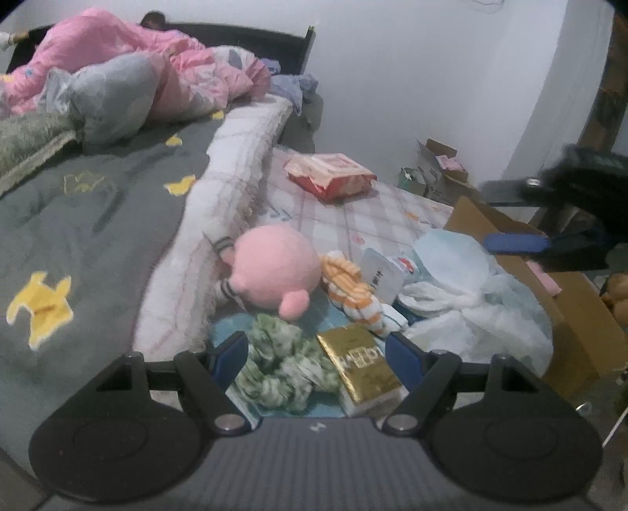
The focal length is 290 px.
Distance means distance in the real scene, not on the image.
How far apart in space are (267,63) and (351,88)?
589 mm

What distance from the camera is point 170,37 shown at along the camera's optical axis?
777mm

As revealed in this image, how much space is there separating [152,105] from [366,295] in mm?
579

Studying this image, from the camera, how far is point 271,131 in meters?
0.693

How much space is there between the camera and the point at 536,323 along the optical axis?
0.764 feet

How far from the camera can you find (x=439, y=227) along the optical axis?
62.5 cm

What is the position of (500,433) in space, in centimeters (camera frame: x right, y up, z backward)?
(4.0, -3.7, -4.8)

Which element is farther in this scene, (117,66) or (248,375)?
(117,66)

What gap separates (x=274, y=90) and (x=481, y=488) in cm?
160.3

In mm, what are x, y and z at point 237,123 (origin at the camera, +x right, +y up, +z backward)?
(-207, 366, -661)

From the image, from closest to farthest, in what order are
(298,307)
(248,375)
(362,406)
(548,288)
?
(248,375)
(362,406)
(298,307)
(548,288)

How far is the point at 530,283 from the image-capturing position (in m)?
0.300

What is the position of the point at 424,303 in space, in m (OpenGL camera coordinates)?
(0.110, -0.037, -0.294)

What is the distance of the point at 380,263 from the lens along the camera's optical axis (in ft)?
1.072

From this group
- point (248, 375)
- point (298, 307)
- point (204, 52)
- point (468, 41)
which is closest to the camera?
point (248, 375)

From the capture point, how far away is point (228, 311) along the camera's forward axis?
0.857 feet

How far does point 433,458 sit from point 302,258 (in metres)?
0.231

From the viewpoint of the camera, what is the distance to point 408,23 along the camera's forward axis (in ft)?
4.514

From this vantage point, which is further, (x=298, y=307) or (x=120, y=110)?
(x=120, y=110)

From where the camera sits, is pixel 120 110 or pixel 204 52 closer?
pixel 120 110

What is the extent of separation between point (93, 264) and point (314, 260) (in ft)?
0.670

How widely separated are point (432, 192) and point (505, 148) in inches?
23.49

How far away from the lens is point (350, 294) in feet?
0.984
